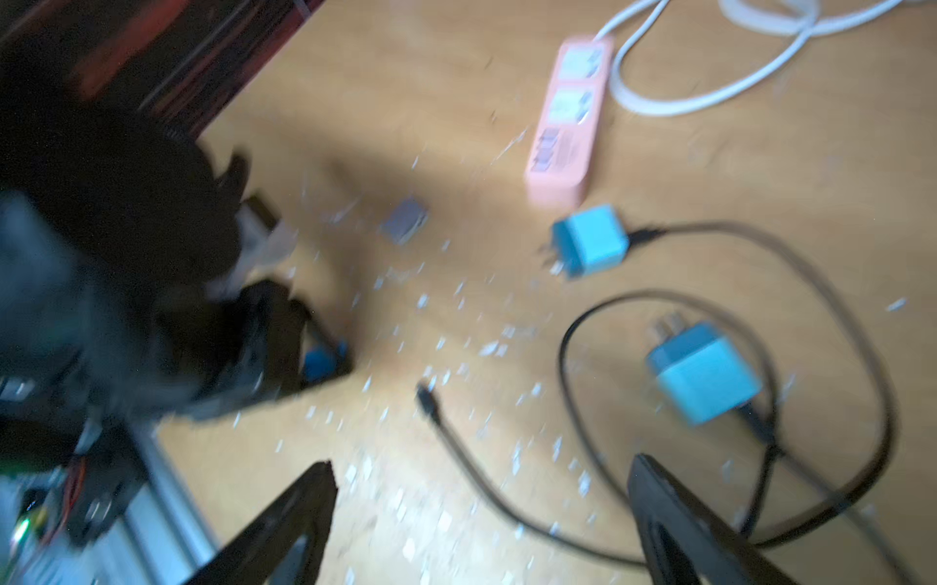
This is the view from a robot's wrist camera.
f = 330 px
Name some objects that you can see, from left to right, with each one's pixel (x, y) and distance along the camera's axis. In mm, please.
1. pink power strip: [557, 171]; 265 mm
2. blue charger: [701, 371]; 193 mm
3. white cable: [808, 24]; 281 mm

